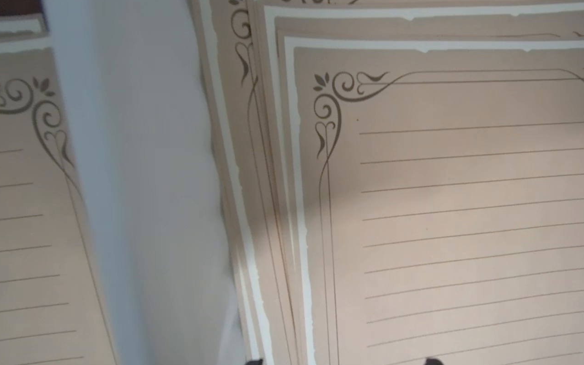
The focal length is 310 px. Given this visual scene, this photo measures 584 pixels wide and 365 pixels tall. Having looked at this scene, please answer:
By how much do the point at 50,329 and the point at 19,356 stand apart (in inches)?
0.71

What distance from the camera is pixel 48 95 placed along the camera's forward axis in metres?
0.138

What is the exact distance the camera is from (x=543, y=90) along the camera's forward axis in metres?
0.127

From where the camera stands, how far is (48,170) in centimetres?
14.1

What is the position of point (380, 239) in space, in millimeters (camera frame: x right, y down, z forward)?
(42, 25, 138)

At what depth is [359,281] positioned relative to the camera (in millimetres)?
140

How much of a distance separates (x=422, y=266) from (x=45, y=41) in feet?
0.579

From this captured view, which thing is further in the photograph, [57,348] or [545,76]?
[57,348]

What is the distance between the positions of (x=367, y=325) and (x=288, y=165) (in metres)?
0.082

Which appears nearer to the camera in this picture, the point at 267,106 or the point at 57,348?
the point at 267,106

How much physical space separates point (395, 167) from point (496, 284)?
0.262 feet

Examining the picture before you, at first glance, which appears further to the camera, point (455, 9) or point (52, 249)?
point (52, 249)

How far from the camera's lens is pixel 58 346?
15.1cm

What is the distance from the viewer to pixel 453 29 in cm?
12.6

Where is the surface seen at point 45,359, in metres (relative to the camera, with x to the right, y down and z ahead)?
(-0.106, 0.074, 0.152)

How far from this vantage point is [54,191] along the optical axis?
14.2 cm

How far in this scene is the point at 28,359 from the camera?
0.152 meters

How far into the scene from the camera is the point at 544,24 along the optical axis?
0.124 m

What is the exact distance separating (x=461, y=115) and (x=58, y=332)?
0.655ft

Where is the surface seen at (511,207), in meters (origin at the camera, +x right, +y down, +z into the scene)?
(0.108, 0.012, 0.135)

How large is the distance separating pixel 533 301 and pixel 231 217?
0.158m
